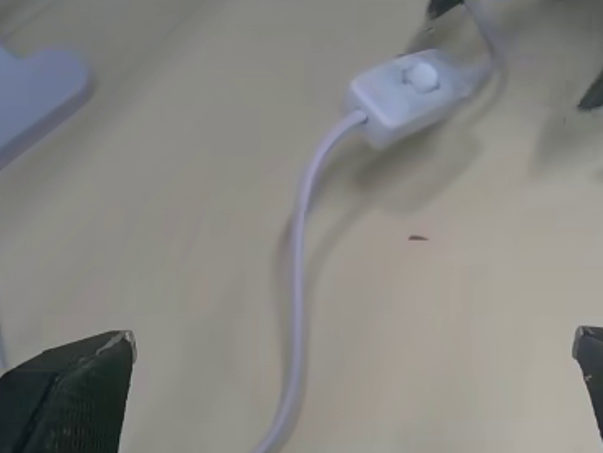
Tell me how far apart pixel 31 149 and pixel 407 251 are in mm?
165

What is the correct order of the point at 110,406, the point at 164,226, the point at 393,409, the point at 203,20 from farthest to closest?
the point at 203,20 > the point at 164,226 > the point at 393,409 > the point at 110,406

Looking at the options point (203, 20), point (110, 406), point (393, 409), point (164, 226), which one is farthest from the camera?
point (203, 20)

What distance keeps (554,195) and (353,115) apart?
0.300ft

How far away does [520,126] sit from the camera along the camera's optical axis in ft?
0.972

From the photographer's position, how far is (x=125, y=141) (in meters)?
0.284

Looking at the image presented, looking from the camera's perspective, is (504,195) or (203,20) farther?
(203,20)

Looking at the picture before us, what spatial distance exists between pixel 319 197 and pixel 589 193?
11.3 centimetres

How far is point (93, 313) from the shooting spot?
224 mm

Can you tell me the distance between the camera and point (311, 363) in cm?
21.5

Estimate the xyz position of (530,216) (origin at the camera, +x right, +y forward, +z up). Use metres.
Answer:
(0.093, 0.262, 0.004)

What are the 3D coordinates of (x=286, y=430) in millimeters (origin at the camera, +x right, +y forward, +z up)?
(-5, 199, -65)

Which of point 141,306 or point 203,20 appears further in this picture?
point 203,20

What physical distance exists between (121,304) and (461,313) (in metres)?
0.122

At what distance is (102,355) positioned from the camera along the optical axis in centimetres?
8.7

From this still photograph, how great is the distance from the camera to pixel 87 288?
0.231 metres

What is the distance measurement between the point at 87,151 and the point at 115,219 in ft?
0.142

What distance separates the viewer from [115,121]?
29.3cm

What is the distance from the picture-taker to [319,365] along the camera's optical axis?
0.215m

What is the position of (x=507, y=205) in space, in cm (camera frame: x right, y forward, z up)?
(8.4, 26.5, 0.8)

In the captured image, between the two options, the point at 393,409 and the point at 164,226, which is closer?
the point at 393,409

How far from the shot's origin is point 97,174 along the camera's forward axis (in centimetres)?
27.1

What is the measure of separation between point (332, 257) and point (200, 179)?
0.218 feet
